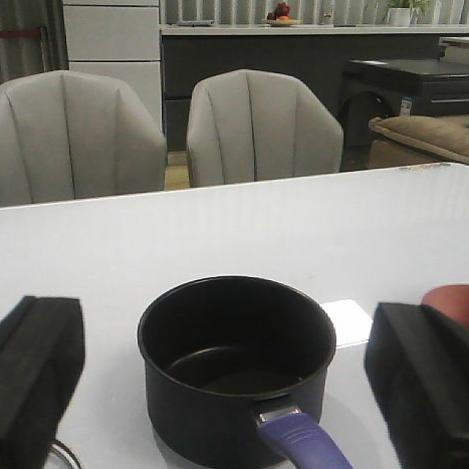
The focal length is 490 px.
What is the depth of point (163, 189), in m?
1.36
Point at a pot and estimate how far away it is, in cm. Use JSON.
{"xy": [238, 348], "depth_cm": 51.9}
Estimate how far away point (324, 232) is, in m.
0.81
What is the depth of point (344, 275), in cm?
68.5
